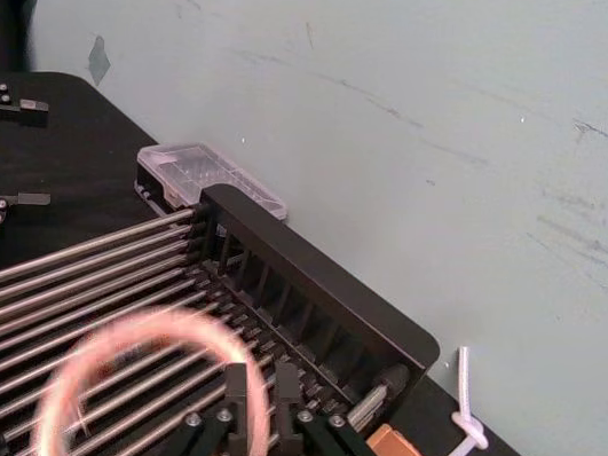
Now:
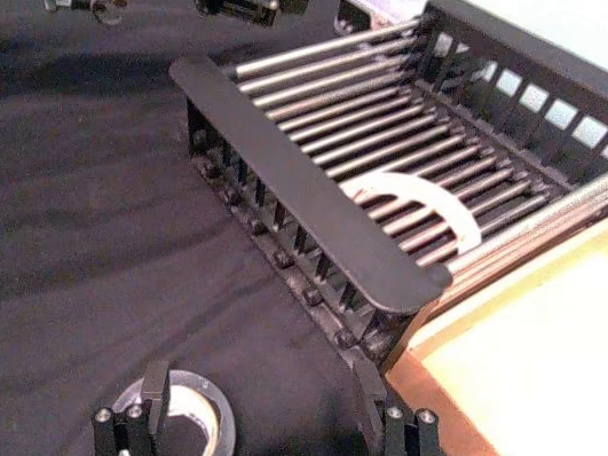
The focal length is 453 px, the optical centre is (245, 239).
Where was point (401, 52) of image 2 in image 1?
[178, 239]
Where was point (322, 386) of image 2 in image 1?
out of view
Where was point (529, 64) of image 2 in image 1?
[290, 269]
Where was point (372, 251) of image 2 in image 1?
out of view
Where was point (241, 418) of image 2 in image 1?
out of view
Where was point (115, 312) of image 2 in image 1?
out of view
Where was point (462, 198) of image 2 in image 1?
hidden
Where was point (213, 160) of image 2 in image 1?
out of view
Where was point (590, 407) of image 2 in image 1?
out of view
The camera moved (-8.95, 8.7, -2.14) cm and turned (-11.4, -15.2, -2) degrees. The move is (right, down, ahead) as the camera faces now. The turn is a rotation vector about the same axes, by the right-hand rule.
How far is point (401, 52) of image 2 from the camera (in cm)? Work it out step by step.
Match in image 1: (178, 239)
Lens distortion: small
Without the rotation = (178, 239) rotated by (11.4, 15.2, 2) degrees = (301, 147)
Parallax in x = 301 - 401 = -100 px
Pixels from centre = 301 - 245 = 56 px
Depth = (focal length * move right - pixels from centre * move ahead) / parallax = (453 * (-8.95) - 56 * (-2.14)) / (-100) = (-4054.35 - (-119.84)) / (-100) = -3934.51 / (-100) = 39.3 cm
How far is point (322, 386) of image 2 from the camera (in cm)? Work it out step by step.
Match in image 1: out of view, so can't triangulate
Depth by eye ≈ 24.6 cm
